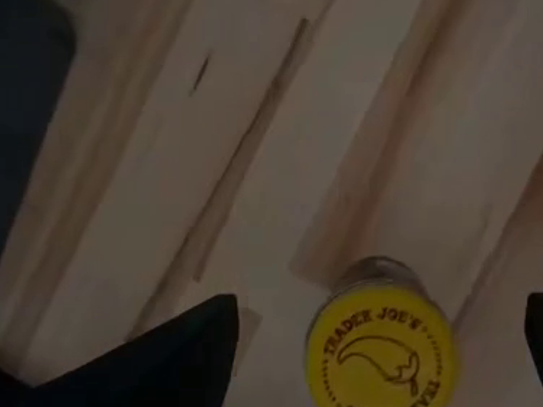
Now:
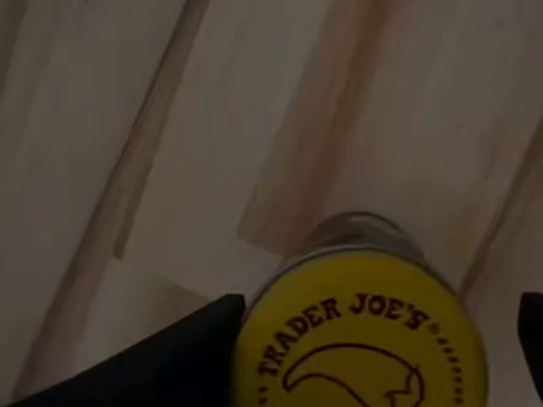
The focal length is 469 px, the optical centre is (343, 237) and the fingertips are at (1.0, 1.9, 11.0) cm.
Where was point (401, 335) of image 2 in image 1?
[406, 332]
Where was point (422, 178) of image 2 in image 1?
[431, 235]
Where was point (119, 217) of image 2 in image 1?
[200, 249]
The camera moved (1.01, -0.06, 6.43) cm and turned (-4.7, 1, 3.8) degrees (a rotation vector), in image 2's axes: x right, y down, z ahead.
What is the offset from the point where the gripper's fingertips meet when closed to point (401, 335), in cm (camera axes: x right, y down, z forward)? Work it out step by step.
Same point in image 1: (406, 332)
Lens distortion: small
Without the rotation = (406, 332) rotated by (4.7, -1, -3.8) degrees = (402, 288)
Shift in y = 288 − 335 = -47 px
Pixels from centre = 288 − 237 = 51 px
Depth = (focal length × move down − pixels from centre × move ahead) / shift = (469 × (-0.06) − 51 × 6.43) / (-47) = (-28.14 − 327.93) / (-47) = -356.07 / (-47) = 7.6 cm
Right of the camera = (x − centre x) × depth / focal length = (401 − 343) × 7.6 / 469 = 0.9 cm
Down from the camera = (y − centre y) × depth / focal length = (335 − 237) × 7.6 / 469 = 1.6 cm
From the fingertips = (right, down, depth) − fingertips = (0.9, 1.6, 7.6) − (1.0, 1.9, 11.0) = (-0.1, -0.3, -3.4) cm
Would closing now pinch that exact spot? maybe
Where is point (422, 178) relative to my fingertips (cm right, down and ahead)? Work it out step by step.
Same point in image 1: (431, 235)
Lens distortion: small, but the point shifts too little to triangulate reliably
Estimated depth ≈ 18.8 cm
Right of the camera = (x − centre x) × depth / focal length = (422 − 343) × 18.8 / 469 = 3.2 cm
Down from the camera = (y − centre y) × depth / focal length = (178 − 237) × 18.8 / 469 = -2.4 cm
From the fingertips = (right, down, depth) − fingertips = (3.2, -2.4, 18.8) − (1.0, 1.9, 11.0) = (2.2, -4.3, 7.8) cm
Would closing now pinch that exact spot? no
